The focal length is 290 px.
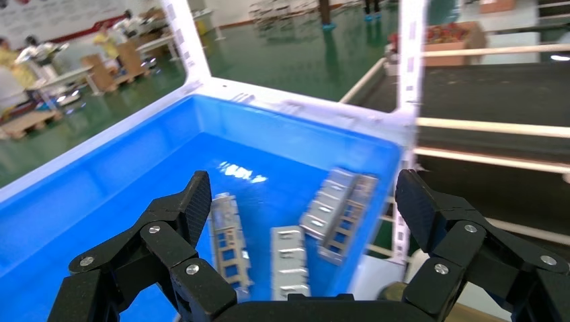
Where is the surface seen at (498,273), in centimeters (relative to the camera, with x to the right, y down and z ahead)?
(7.2, 3.7, 9.8)

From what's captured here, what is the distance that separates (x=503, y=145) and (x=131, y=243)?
103.4 centimetres

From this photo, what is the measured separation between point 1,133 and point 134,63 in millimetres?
1880

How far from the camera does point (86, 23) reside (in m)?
4.42

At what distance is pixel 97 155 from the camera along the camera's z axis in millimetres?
386

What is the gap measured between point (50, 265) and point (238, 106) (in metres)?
0.32

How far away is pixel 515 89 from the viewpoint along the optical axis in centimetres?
109.3

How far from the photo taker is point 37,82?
393.7 cm

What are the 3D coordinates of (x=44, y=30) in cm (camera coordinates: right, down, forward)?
(-346.5, -192.6, 415.9)

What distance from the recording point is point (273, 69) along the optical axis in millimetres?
4137

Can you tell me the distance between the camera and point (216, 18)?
6248mm

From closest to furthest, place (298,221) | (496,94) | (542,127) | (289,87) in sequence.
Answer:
(298,221)
(542,127)
(496,94)
(289,87)

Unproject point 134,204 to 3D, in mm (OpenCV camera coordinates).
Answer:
(-209, 56, 401)

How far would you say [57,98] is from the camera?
4.07m

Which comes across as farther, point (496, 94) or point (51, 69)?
point (51, 69)

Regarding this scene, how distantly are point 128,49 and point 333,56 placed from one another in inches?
118.96

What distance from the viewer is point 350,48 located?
4464 millimetres

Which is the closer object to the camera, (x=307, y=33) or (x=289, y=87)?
(x=289, y=87)

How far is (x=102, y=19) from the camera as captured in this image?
453.4 cm

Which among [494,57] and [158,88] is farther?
[158,88]

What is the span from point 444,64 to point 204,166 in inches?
56.00

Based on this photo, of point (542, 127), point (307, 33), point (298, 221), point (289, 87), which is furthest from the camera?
point (307, 33)

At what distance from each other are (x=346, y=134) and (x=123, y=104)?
14.034 ft
